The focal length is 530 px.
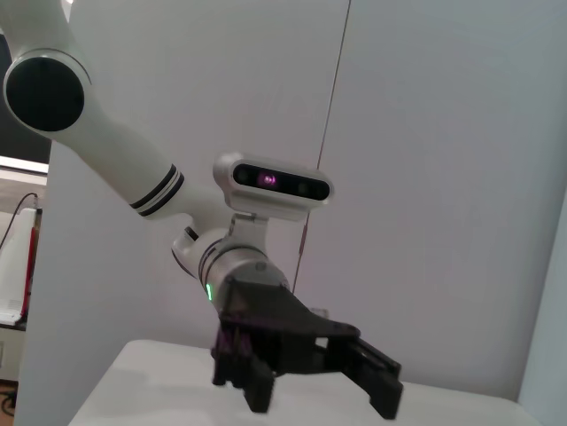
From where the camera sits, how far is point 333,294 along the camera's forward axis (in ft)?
2.441

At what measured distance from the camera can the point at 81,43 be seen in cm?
67.3

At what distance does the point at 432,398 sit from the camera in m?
0.735

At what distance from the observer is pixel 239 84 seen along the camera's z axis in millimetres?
692

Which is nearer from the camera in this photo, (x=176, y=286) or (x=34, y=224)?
(x=176, y=286)

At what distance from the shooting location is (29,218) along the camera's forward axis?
1.643 metres

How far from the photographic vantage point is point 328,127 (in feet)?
2.327

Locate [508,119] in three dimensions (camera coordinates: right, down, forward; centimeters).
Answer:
(29.2, -12.8, 72.5)

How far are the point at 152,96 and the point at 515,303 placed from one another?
1.866ft

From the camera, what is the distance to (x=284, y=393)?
25.39 inches

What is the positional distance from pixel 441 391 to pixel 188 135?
49.9cm

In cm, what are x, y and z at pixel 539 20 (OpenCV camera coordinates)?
(32.6, -25.4, 70.8)

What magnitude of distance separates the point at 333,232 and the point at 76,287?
35.1cm

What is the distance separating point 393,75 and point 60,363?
1.927 feet

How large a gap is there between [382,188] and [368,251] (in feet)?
0.290

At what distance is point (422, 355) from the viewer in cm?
76.6

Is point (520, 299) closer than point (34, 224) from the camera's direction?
Yes

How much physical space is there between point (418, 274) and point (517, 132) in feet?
0.764

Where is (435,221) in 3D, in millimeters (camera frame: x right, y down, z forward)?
(200, 9, 739)

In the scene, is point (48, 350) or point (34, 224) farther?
point (34, 224)

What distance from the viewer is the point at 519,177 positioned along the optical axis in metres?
0.738
